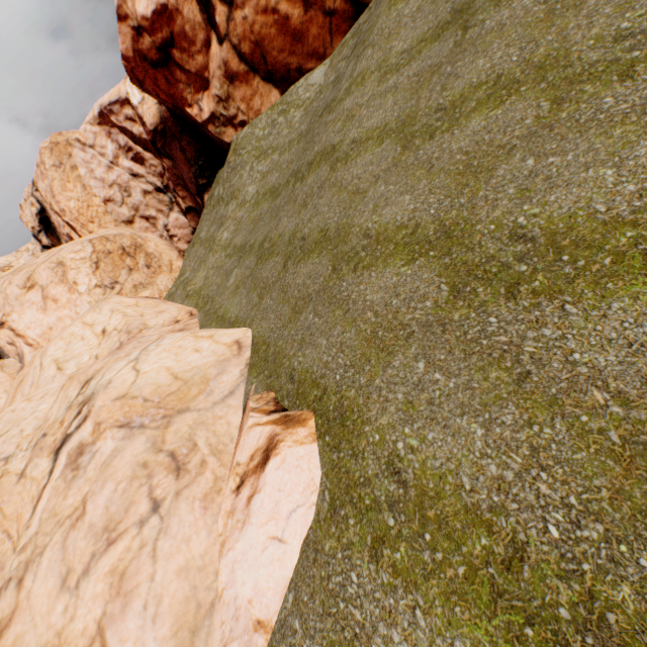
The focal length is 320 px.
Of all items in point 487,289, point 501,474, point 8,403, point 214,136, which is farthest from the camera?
point 214,136

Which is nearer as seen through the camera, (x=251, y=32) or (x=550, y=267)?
(x=550, y=267)

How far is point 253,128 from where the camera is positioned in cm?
2155

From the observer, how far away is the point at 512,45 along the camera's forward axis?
5.77 metres

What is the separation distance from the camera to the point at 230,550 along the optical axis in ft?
14.5

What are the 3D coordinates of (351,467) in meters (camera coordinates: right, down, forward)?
(0.34, 1.77, 3.98)

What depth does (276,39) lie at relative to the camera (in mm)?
18750

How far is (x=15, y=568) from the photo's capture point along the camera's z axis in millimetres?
6227

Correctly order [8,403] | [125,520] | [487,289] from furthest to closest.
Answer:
1. [8,403]
2. [125,520]
3. [487,289]

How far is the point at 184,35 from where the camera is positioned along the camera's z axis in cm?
2125

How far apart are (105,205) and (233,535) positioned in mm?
64639

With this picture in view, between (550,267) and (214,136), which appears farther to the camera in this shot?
(214,136)

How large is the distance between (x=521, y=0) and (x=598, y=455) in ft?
26.7

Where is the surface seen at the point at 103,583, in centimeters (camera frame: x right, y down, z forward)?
(-354, 420, 521)

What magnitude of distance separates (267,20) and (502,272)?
22511 mm

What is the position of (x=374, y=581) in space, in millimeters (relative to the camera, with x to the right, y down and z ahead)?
(501, 2533, 3172)

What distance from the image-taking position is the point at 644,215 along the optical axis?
9.98 feet

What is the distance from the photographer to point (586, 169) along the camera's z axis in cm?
366

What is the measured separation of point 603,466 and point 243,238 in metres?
15.9

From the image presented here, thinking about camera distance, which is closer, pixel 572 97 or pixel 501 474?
pixel 501 474

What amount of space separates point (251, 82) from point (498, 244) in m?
22.8

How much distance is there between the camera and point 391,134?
774 cm

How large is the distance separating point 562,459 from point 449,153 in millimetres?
5182
